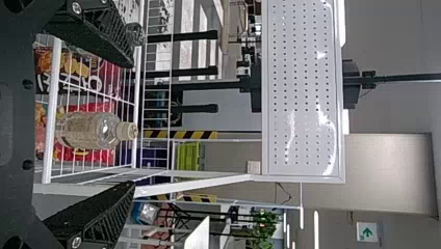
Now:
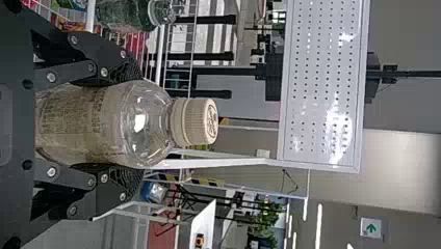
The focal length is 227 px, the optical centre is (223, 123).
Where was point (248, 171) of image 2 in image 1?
[240, 184]
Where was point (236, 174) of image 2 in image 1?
[228, 188]
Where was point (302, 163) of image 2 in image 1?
[287, 176]
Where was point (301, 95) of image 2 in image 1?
[281, 108]
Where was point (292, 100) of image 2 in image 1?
[273, 113]
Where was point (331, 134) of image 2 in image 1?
[314, 145]
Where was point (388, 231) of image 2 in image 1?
[384, 234]
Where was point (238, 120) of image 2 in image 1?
[227, 133]
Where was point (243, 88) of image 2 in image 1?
[229, 101]
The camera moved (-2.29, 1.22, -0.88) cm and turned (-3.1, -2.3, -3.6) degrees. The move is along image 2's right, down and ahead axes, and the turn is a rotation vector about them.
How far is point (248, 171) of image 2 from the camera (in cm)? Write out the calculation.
Same point in image 1: (240, 184)
Lens distortion: small
Corrected for the turn = (240, 184) rotated by (3.1, 2.3, 3.6) degrees = (245, 172)
Parallax in x = 245 - 248 = -3 px, too small to triangulate
Depth: about 220.1 cm
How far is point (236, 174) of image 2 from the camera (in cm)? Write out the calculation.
Same point in image 1: (228, 188)
Lens distortion: small
Corrected for the turn = (228, 188) rotated by (3.1, 2.3, 3.6) degrees = (233, 175)
Parallax in x = 233 - 236 = -3 px, too small to triangulate
Depth: about 222.8 cm
